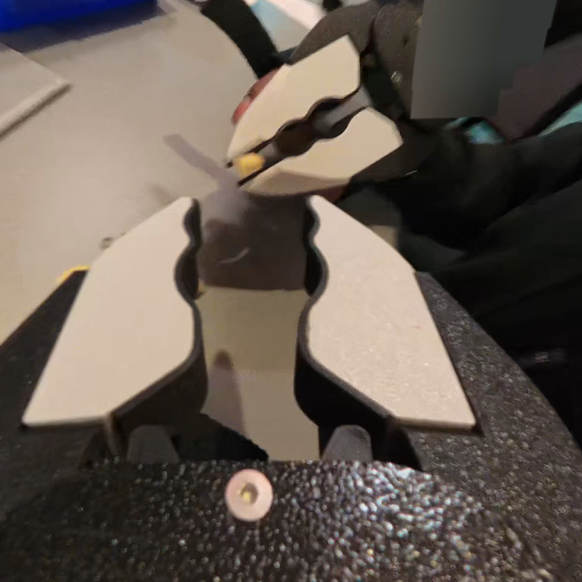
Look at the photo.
**Depth ordering question: the point at (39, 116) in front of the point at (10, 344) relative to the camera?**
No.

**Depth ordering question: the point at (209, 290) in front of the point at (467, 472) relative to the camera?**
No.

**Depth ordering question: the point at (461, 381) in front of the point at (464, 148) relative to the camera?**
Yes.

**What's the distance from my viewpoint to the point at (73, 332)? [millimetres]**
74

**What is the Euclidean distance between the point at (73, 332) and the point at (39, 116)? [millimetres]**
207

